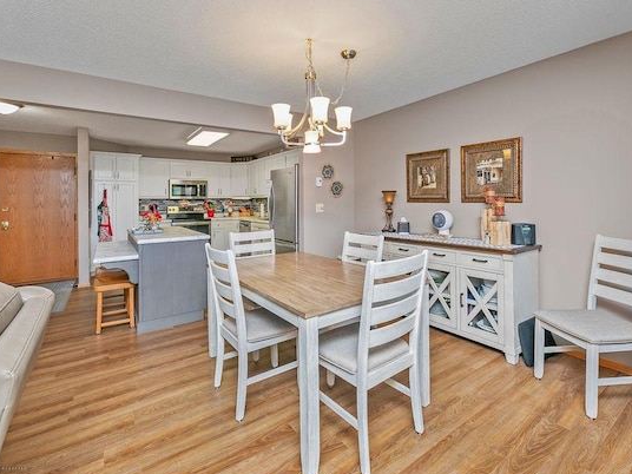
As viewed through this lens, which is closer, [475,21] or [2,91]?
[475,21]

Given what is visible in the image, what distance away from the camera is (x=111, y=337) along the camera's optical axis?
325cm

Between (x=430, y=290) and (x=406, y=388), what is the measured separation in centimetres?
151

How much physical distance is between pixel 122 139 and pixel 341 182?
12.2 ft

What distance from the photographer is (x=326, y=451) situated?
1738 millimetres

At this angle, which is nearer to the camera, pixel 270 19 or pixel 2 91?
pixel 270 19

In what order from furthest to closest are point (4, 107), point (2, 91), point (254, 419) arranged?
point (4, 107), point (2, 91), point (254, 419)

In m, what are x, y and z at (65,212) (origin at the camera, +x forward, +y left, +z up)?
(5.68, 3.86, 0.38)

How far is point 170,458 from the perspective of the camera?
174 centimetres

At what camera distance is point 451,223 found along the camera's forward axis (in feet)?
11.2

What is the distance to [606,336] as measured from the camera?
1.92 metres

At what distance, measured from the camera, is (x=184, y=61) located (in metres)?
2.76

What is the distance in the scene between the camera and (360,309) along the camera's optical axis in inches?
67.8

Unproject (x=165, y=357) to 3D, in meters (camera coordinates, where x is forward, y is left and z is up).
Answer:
(2.82, 1.16, -0.94)

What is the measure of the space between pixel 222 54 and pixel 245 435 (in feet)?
8.26

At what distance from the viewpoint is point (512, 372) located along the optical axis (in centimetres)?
246

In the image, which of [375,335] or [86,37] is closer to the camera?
[375,335]

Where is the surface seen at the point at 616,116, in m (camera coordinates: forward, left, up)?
(2.33, -2.08, 0.83)

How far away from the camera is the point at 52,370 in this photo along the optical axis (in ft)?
8.64

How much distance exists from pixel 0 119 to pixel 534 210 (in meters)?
6.11

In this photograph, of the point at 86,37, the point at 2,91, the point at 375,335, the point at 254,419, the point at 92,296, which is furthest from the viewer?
the point at 92,296

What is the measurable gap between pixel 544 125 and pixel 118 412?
11.7 ft

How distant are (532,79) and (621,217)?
4.21 feet
